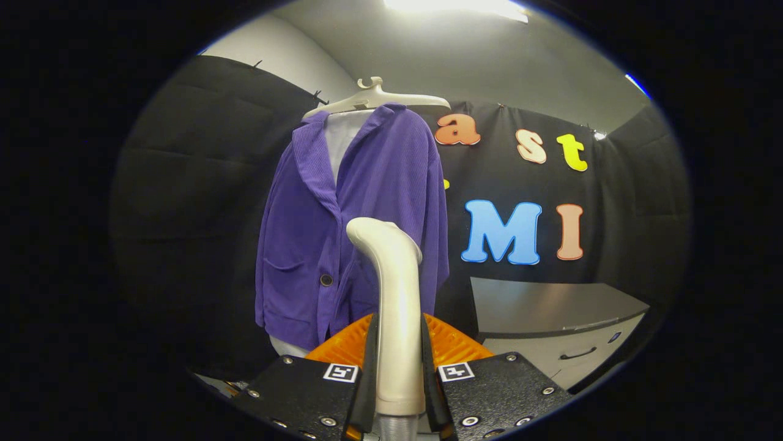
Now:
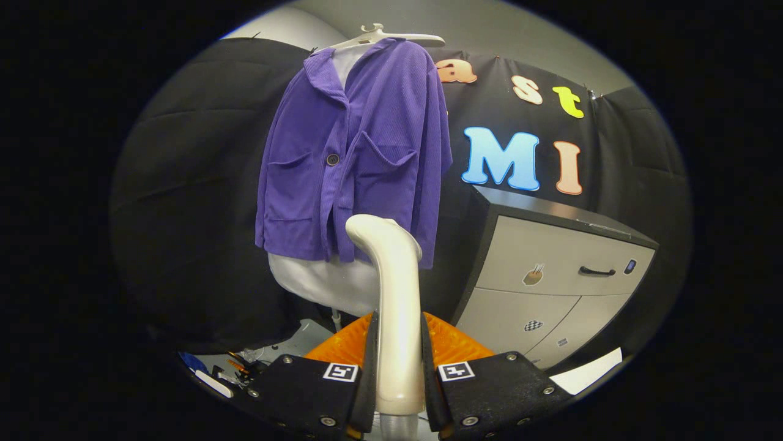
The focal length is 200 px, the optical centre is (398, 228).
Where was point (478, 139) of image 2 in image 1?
[479, 214]
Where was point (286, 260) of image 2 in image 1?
[287, 345]
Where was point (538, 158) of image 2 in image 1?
[539, 228]
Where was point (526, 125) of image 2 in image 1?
[529, 192]
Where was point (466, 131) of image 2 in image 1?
[467, 205]
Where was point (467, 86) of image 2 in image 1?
[469, 149]
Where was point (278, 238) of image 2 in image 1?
[278, 327]
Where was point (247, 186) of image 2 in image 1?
[246, 247]
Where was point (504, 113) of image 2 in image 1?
[507, 178]
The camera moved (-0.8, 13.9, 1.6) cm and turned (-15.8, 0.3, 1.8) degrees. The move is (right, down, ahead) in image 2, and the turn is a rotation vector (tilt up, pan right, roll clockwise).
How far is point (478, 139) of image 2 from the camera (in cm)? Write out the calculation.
In image 1: (479, 214)
Lens distortion: too large to triangulate
Estimated depth ~ 73.7 cm
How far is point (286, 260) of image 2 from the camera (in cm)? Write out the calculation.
In image 1: (287, 345)
Lens distortion: too large to triangulate
Estimated depth ~ 37.1 cm
